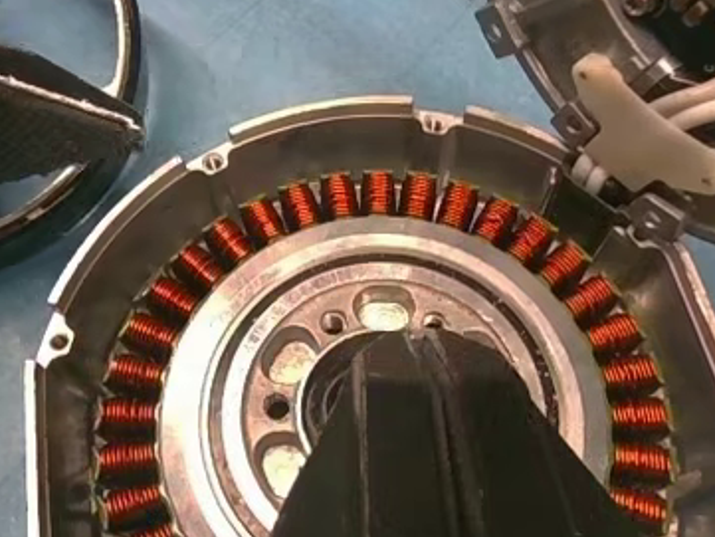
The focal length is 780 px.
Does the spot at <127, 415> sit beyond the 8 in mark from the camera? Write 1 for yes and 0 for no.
0
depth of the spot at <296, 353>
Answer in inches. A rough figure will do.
approximately 5 in
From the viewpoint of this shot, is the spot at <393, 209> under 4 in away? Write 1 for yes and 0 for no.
0
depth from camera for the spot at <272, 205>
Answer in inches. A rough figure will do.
approximately 5 in
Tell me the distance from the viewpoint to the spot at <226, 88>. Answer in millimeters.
approximately 167 mm
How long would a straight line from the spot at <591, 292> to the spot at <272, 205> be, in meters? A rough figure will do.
approximately 0.05 m
